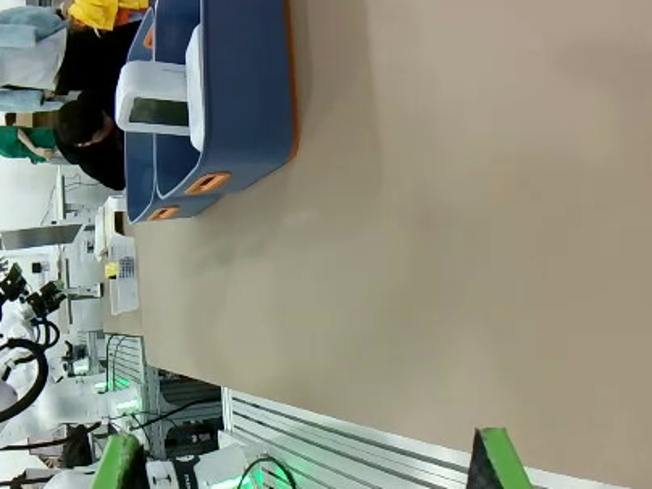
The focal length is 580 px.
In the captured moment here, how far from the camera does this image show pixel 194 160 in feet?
2.255

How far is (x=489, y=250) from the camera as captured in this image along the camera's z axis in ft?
1.109

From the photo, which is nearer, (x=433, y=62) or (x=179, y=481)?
(x=433, y=62)

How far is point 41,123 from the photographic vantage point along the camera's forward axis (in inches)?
151.23

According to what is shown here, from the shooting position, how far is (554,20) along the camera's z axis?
28.8cm

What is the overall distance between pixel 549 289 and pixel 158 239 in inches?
33.36

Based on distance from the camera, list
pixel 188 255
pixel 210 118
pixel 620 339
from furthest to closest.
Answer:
pixel 188 255, pixel 210 118, pixel 620 339

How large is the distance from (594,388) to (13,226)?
5.084 m

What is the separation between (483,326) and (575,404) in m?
0.080

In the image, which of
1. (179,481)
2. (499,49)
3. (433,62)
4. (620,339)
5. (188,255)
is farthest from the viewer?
(179,481)

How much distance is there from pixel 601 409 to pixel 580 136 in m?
0.138

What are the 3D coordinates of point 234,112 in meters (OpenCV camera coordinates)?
(-0.081, -0.120, 0.515)

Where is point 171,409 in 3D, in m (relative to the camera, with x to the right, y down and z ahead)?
(-0.550, 0.587, 1.982)

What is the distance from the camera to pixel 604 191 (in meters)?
0.267

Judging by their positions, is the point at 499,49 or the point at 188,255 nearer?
the point at 499,49

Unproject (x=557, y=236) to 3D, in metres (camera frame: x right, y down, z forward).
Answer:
(0.123, -0.006, 0.293)

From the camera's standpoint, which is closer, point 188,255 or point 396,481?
point 396,481

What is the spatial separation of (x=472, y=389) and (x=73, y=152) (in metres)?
2.225

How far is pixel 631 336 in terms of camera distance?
25.1cm

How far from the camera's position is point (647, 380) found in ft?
0.791

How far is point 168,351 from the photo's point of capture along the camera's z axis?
0.979 metres

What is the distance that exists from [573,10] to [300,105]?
0.311m

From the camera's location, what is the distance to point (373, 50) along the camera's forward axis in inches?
17.26
